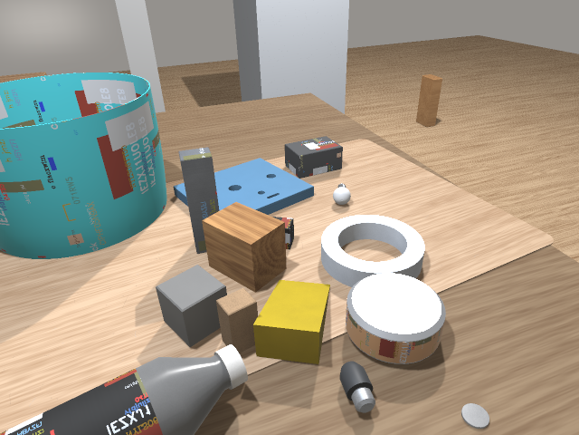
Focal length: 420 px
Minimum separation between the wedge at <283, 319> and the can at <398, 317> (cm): 1.9
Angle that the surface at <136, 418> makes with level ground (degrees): 39
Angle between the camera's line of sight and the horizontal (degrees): 32
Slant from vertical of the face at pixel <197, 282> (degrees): 90
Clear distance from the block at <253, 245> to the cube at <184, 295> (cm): 3.9
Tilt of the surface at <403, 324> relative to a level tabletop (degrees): 0
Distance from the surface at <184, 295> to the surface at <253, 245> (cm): 8.2
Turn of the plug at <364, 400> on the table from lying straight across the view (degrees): 77
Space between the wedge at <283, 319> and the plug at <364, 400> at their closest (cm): 2.1
